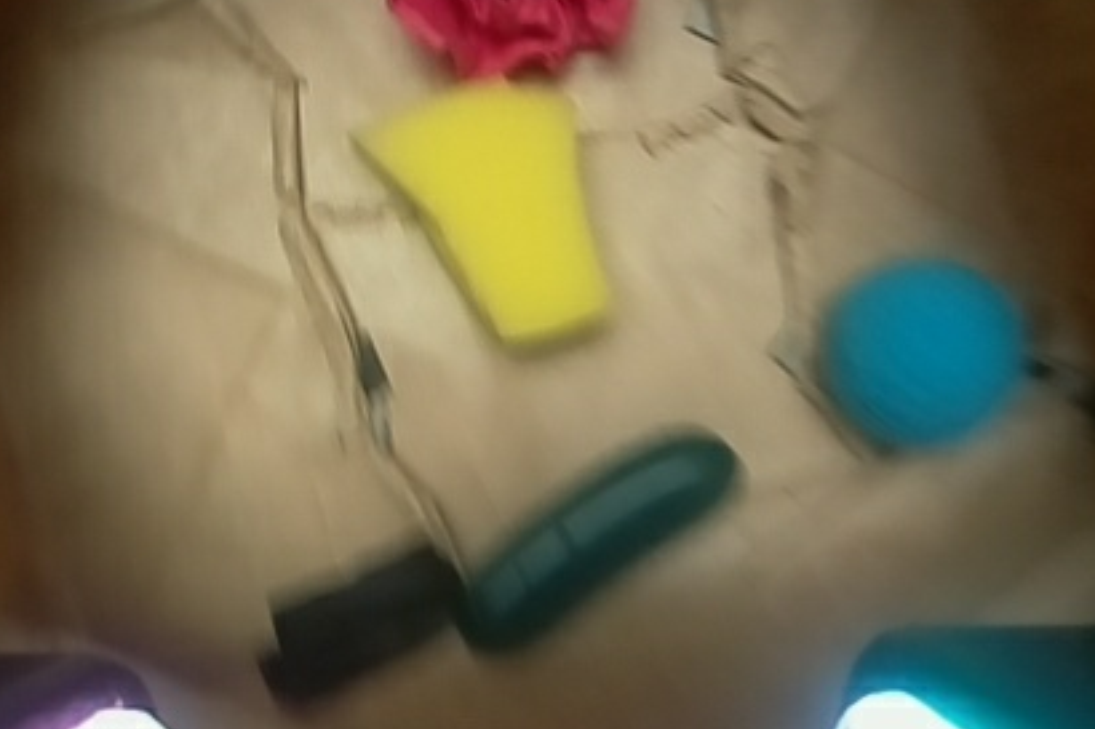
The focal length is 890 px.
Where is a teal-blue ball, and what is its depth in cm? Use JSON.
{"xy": [922, 353], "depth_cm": 17.5}
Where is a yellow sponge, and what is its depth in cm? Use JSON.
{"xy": [498, 214], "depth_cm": 18.4}
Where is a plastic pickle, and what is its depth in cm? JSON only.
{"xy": [596, 538], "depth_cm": 20.5}
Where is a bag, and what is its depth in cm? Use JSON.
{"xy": [70, 359], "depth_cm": 21.3}
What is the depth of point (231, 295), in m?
0.21
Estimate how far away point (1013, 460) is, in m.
0.21
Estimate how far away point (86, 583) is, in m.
0.22
